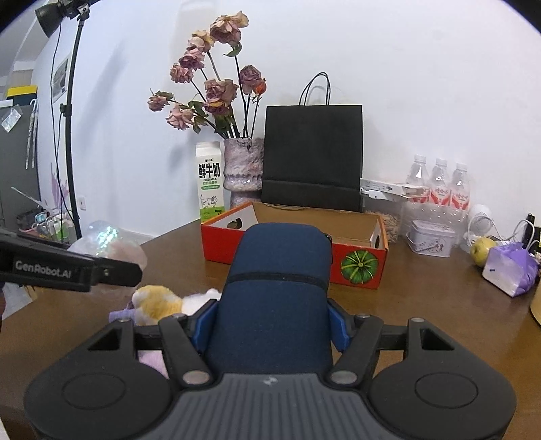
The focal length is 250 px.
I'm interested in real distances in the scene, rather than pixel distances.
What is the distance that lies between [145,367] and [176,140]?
3.177ft

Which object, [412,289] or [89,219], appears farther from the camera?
[89,219]

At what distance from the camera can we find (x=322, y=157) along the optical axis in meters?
0.569

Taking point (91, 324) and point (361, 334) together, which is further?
point (91, 324)

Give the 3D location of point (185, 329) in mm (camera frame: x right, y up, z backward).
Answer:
(-36, -35, -95)

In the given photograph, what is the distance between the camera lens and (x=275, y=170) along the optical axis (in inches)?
24.87

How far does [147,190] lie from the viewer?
3.280ft

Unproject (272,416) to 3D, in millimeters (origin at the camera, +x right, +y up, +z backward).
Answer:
(0, -36, -43)

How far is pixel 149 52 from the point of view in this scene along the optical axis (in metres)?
0.764

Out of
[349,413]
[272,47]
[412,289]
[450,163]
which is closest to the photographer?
[349,413]

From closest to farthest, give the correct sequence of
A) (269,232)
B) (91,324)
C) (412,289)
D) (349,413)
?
(349,413) → (269,232) → (91,324) → (412,289)

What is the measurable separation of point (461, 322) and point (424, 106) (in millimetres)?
550

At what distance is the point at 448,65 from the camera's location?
0.424m

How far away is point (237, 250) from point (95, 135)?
56.73 inches

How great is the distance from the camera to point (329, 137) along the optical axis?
0.544 m

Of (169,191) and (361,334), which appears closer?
(361,334)

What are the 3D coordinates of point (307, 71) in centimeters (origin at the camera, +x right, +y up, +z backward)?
(10.5, 50.1, -59.9)

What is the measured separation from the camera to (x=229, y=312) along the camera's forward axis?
0.402ft

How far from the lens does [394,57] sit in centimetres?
48.6

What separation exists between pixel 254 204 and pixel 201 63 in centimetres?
39.9

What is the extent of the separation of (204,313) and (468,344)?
332 millimetres

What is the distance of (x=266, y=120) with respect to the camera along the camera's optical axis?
1.959ft

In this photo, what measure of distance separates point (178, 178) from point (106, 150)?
567mm
